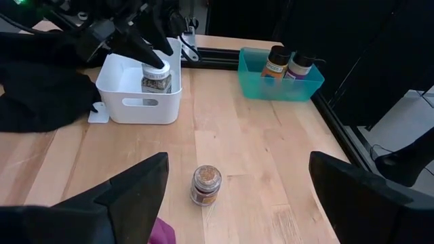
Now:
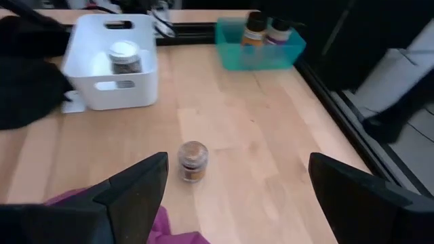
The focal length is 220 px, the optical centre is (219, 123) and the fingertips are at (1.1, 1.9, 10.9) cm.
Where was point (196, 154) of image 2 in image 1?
[210, 179]
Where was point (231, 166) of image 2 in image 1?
[242, 194]
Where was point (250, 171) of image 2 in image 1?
[261, 201]
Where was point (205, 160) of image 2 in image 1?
[218, 185]
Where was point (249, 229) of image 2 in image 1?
out of view
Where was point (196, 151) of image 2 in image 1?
[210, 176]
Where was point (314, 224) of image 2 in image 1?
out of view
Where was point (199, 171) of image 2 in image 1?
[211, 196]
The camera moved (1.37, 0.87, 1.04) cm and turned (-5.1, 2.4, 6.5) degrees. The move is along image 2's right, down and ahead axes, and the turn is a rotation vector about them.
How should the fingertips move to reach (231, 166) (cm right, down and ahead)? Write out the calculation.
Match in image 1: (242, 194)
Lens distortion: small
With the camera's turn undone = (242, 194) rotated by (5.1, -2.4, -6.5) degrees = (239, 170)
Shift in x = 239 − 231 = 8 px, too small to triangulate
Estimated depth ≈ 34.8 cm
Right of the camera = (x − centre x) × depth ÷ focal length = (231 − 219) × 34.8 ÷ 220 = 1.9 cm
Down from the camera = (y − centre y) × depth ÷ focal length = (166 − 123) × 34.8 ÷ 220 = 6.8 cm
From the fingertips = (right, down, depth) − fingertips = (1.9, 6.8, 34.8) − (1.1, 1.9, 10.9) = (0.8, 4.9, 23.9) cm
Would the fingertips close on that exact spot? no
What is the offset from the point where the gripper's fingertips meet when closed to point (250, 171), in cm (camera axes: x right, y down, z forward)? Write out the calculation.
Match in image 1: (261, 201)
Lens distortion: small
With the camera's turn undone = (261, 201) rotated by (5.1, -2.4, -6.5) degrees = (258, 175)
Shift in x = 258 − 250 = 8 px, too small to triangulate
Estimated depth ≈ 34.6 cm
Right of the camera = (x − centre x) × depth ÷ focal length = (250 − 219) × 34.6 ÷ 220 = 4.9 cm
Down from the camera = (y − centre y) × depth ÷ focal length = (171 − 123) × 34.6 ÷ 220 = 7.5 cm
From the fingertips = (right, down, depth) − fingertips = (4.9, 7.5, 34.6) − (1.1, 1.9, 10.9) = (3.8, 5.6, 23.7) cm
Would the fingertips close on that exact spot? no
